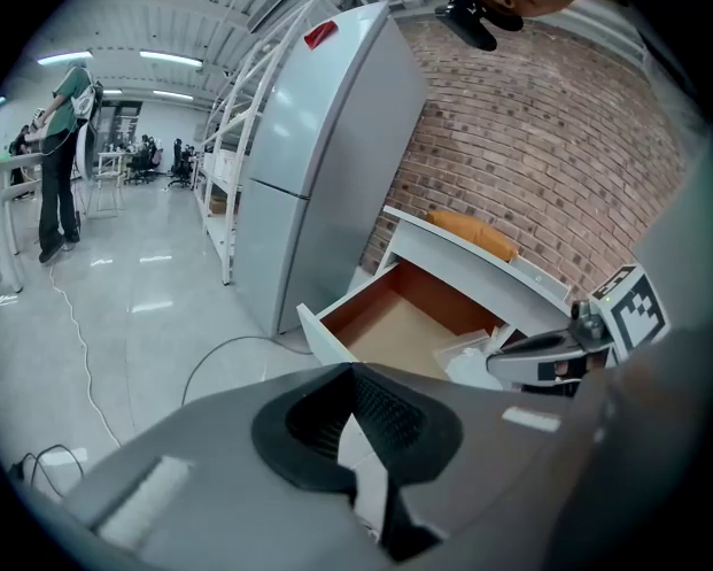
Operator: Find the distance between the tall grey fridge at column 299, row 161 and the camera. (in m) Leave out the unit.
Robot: 0.446
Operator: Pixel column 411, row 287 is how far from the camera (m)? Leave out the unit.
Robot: 0.458
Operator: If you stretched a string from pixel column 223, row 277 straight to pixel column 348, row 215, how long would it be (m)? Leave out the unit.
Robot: 0.904
